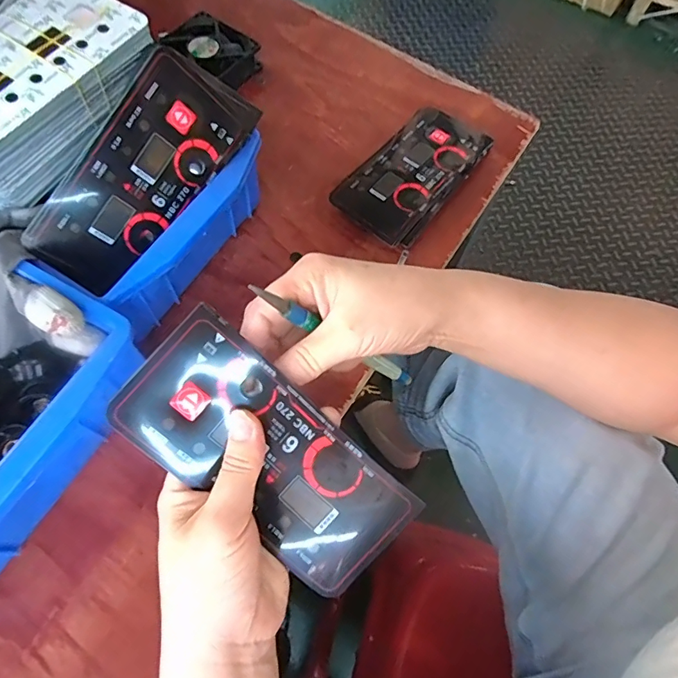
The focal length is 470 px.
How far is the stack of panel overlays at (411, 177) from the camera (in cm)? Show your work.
Endpoints: (455, 118), (363, 228)
Physical span ≈ 13.0 cm
Span in the image = √((455 − 363)² + (228 − 118)²) = 143 px
Depth = focal length × physical span ÷ span in the image = 470 × 13.0 ÷ 143 = 42.7 cm
